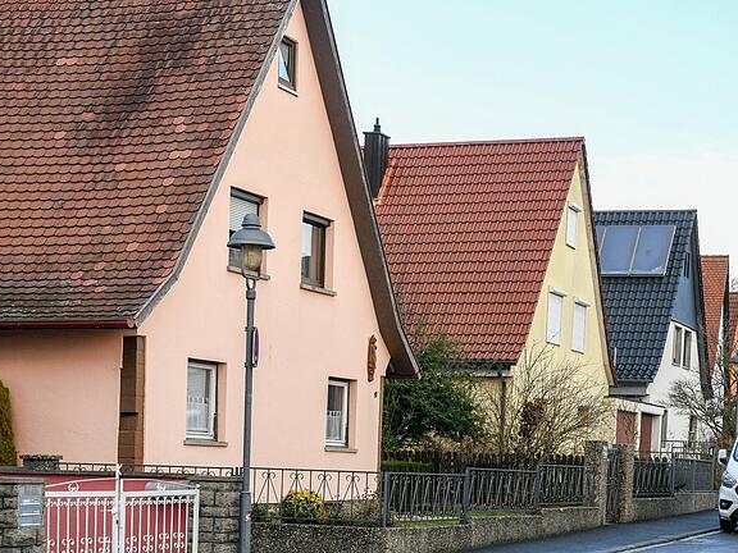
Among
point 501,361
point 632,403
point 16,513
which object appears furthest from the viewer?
point 632,403

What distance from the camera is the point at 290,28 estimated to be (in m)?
23.8

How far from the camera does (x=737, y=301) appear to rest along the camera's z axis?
61778 mm

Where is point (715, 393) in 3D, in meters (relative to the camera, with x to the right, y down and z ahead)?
(10.48, 3.54, 50.70)

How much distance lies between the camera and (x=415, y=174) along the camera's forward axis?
38.3m

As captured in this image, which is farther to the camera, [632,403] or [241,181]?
[632,403]

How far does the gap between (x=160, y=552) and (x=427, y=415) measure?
14.9 metres

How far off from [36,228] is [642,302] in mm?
26973

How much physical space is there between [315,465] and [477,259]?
11.6m

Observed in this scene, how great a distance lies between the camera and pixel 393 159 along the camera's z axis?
38931 millimetres

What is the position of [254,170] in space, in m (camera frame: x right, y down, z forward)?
(-1.58, -1.45, 22.89)

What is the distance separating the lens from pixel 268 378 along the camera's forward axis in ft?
75.9

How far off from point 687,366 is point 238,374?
29.0 metres

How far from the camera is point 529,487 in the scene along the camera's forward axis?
83.9ft

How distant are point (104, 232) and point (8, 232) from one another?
1.30 m

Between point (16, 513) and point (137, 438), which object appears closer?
point (16, 513)

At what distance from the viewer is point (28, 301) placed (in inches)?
776

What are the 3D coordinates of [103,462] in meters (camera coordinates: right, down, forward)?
(-3.15, 2.21, 19.73)

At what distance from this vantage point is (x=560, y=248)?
121 feet

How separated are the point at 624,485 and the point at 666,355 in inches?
646

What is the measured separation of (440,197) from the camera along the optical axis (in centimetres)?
3720

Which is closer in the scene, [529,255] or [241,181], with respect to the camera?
[241,181]

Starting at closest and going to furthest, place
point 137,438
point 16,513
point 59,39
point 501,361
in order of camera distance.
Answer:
point 16,513, point 137,438, point 59,39, point 501,361
